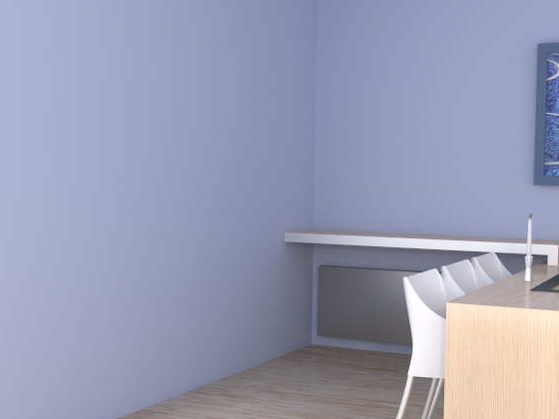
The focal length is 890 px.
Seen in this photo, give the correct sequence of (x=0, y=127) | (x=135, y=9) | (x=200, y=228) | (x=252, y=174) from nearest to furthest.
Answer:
(x=0, y=127) → (x=135, y=9) → (x=200, y=228) → (x=252, y=174)

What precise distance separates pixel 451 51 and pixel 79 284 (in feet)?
10.0

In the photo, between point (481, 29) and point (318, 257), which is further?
point (318, 257)

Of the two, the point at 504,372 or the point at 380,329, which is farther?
the point at 380,329

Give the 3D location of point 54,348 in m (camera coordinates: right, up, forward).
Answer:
(-1.01, -0.63, 4.03)

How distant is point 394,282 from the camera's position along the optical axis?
605 centimetres

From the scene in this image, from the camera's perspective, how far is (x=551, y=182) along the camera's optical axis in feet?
18.2

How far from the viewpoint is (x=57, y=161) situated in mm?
4016

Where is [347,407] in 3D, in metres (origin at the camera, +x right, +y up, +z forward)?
(0.36, -1.05, 4.67)

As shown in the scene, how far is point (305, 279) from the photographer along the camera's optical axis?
249 inches

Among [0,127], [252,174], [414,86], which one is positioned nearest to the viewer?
[0,127]

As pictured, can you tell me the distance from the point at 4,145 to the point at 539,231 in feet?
11.3

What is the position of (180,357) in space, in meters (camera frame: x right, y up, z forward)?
(-0.55, -0.82, 4.93)

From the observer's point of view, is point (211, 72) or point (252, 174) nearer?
point (211, 72)

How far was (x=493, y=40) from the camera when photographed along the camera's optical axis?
5774mm

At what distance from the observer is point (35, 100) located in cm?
389

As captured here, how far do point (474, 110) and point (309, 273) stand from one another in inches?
65.0

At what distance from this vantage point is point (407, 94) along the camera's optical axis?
6.06 m

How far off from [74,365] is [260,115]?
7.11 ft

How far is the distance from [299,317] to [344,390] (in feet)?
4.16

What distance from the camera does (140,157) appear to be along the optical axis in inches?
179

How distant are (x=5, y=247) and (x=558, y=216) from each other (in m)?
3.47

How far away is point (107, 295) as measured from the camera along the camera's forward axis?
435 centimetres
